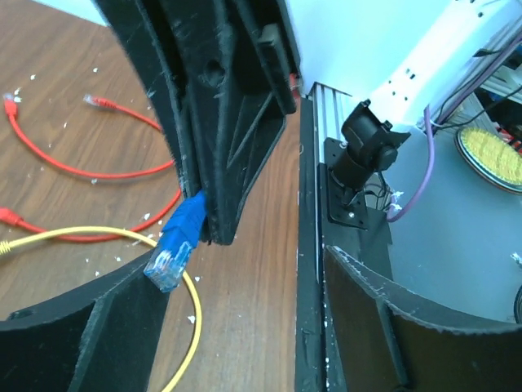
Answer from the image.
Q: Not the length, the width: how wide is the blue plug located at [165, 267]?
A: 1.4 centimetres.
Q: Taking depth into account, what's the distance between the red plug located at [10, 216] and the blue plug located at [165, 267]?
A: 32.9 centimetres.
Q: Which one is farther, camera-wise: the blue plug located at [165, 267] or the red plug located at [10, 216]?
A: The red plug.
